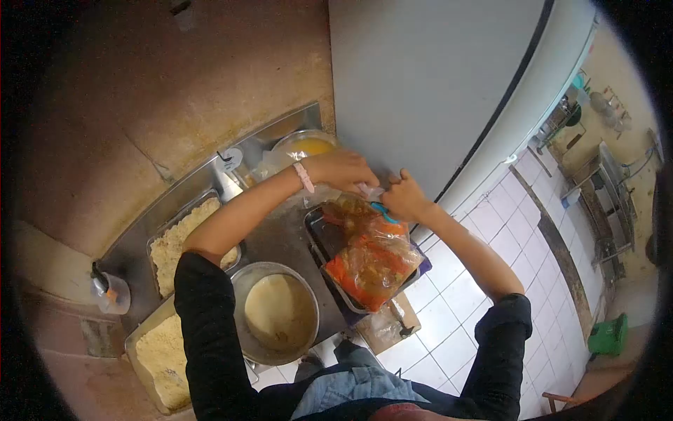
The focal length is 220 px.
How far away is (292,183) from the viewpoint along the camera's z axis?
30.9 centimetres

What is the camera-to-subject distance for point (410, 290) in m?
1.331

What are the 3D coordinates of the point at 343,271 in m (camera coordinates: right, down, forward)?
(0.007, 0.127, 0.504)

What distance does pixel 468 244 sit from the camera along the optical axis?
312 millimetres

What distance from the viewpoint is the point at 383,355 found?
1183mm

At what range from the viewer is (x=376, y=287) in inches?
19.07

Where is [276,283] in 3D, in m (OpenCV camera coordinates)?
(-0.170, 0.175, 0.540)

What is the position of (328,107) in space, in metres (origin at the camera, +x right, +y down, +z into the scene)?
(-0.038, -0.364, 0.648)

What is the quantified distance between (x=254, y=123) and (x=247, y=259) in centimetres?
41.3

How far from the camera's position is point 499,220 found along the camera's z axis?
1.485 metres

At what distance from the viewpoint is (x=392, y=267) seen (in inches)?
19.44

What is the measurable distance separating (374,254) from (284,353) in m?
0.321

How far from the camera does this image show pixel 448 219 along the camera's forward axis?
0.335 meters

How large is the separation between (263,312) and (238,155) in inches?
16.82

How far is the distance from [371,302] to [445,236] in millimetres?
246

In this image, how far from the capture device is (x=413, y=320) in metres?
0.878
